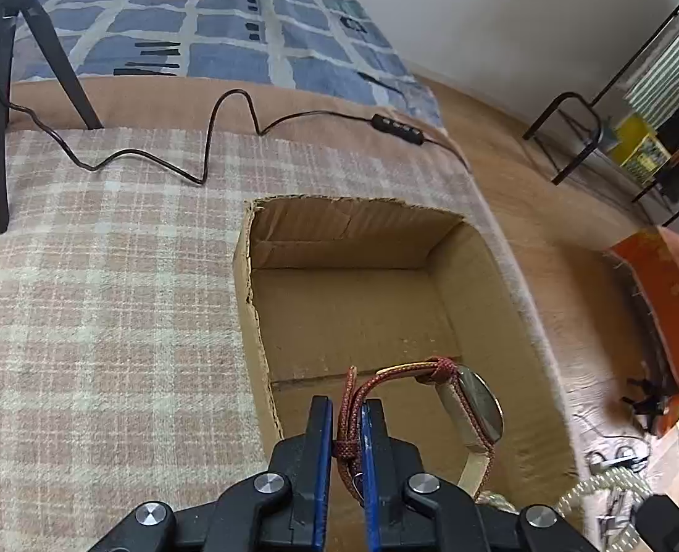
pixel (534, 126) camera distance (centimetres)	159.9
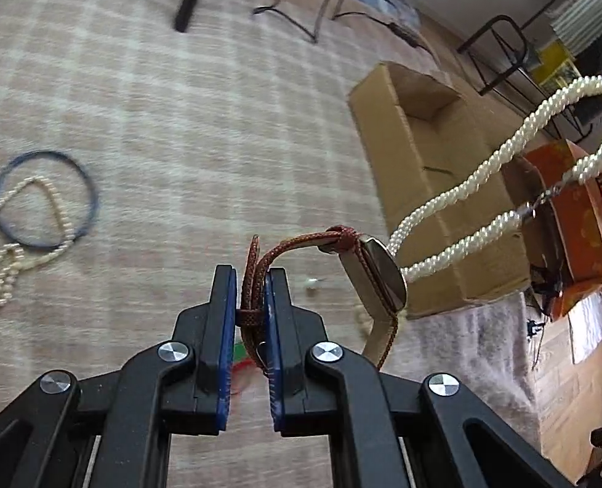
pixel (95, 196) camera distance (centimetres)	21.7
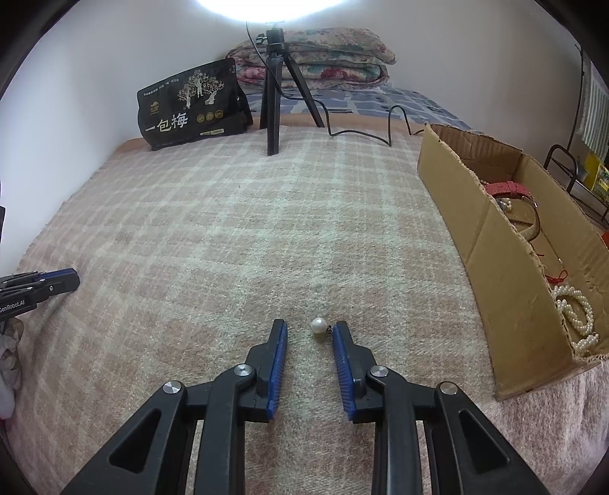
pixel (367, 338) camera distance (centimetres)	12.0
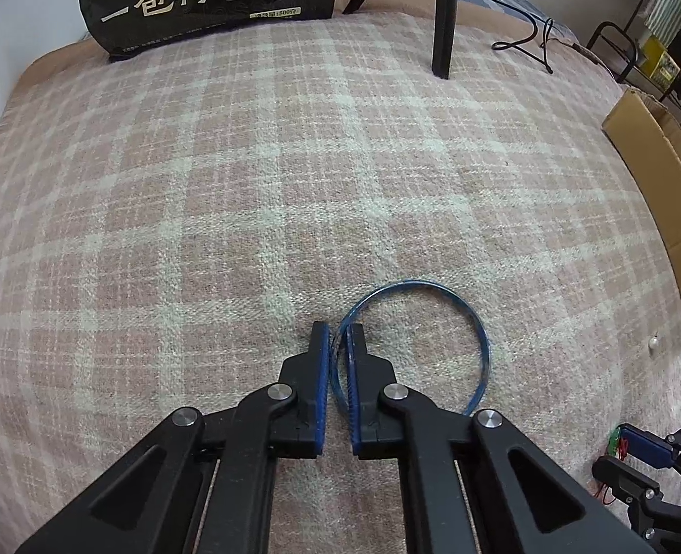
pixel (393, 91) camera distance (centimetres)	17.4
